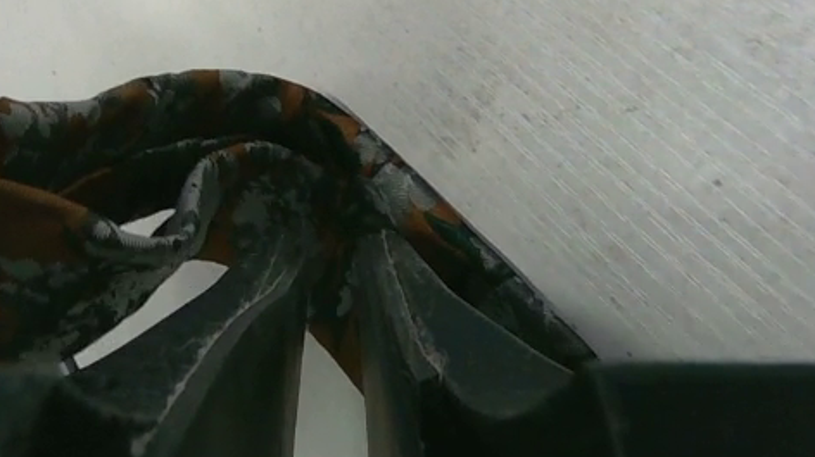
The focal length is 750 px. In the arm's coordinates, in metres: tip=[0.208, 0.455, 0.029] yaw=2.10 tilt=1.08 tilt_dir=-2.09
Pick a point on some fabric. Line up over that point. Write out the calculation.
Fabric: at (195, 159)
Where the gripper would land: (329, 242)
Offset right in the image ≈ -0.014 m
Offset up in the image ≈ 0.016 m
Image right, in the arm's axes = (cos(yaw), sin(yaw)) = (cos(2.10), sin(2.10)) = (-0.505, 0.863)
Image up, in the arm's axes = (-sin(yaw), cos(yaw)) = (-0.863, -0.505)
Move = offset right × image right + offset up × image up = -0.014 × (-0.505, 0.863) + 0.016 × (-0.863, -0.505) = (-0.007, -0.020) m
Goal = tip + move = (0.208, 0.455) + (-0.007, -0.020) = (0.201, 0.435) m
Distance to move = √((-0.007)² + (-0.020)²) = 0.021 m
Lined up before the move (within 0.02 m)? 0.021 ≥ 0.02, so no
